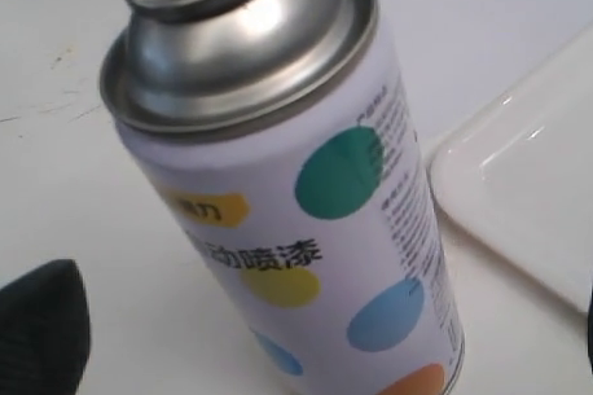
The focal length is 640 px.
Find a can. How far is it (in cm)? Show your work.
Position in the image: (302, 227)
Edges: (152, 182), (411, 118)
Size in the image = √((411 - 152)² + (182 - 118)²) = 267 px
Physical size ≈ 5.5 cm
Depth = focal length × physical size / size in the image = 640 × 5.5 / 267 = 13.2 cm
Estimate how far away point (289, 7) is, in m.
0.11
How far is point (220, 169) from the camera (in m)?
0.11
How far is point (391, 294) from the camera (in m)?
0.15
